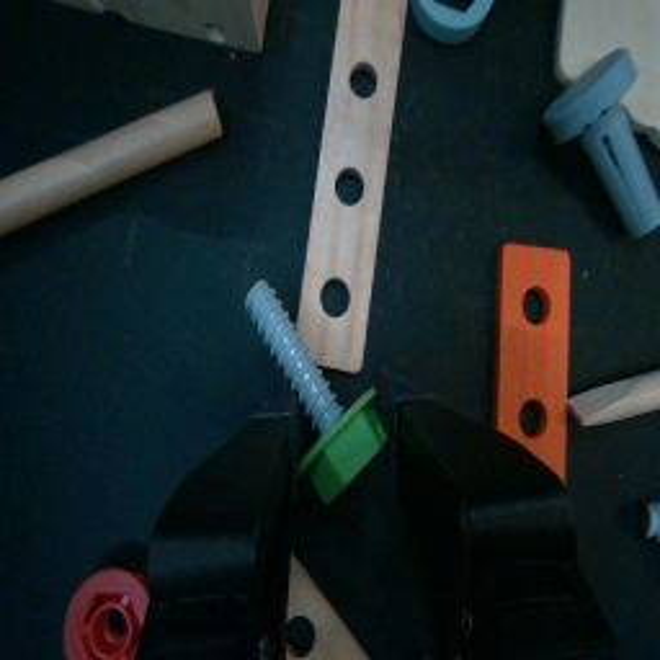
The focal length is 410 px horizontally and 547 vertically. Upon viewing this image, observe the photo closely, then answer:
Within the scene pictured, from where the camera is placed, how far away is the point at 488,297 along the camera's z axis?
135mm

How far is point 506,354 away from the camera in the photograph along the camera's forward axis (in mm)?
131

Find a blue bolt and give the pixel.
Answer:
[607,130]

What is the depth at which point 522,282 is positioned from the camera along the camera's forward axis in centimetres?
13.2

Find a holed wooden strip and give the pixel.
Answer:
[349,168]

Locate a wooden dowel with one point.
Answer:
[104, 161]

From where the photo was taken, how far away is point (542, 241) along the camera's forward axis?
0.14 m

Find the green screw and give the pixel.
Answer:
(336, 444)

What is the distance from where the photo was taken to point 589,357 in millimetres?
135

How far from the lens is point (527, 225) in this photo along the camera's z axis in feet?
0.45

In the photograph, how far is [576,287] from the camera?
0.14m

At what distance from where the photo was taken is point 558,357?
0.13 meters

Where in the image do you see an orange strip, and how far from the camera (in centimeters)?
[529, 336], 13.1 centimeters
